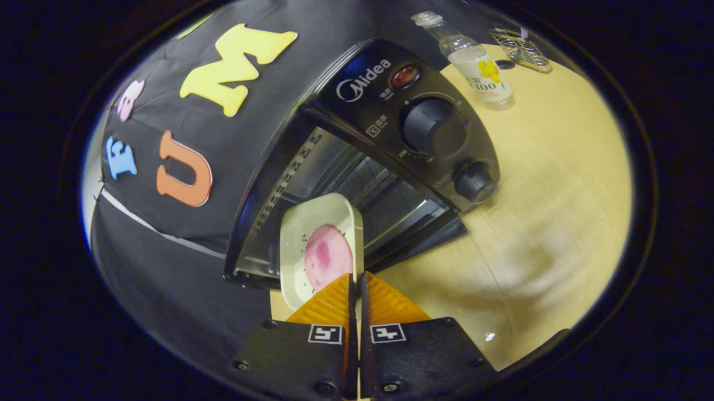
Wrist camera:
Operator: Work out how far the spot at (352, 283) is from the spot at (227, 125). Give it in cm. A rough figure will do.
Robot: 58 cm
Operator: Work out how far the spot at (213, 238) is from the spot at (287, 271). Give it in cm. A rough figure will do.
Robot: 75 cm
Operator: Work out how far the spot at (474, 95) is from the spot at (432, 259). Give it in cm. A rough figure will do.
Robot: 32 cm
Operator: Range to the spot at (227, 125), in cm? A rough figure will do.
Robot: 41 cm
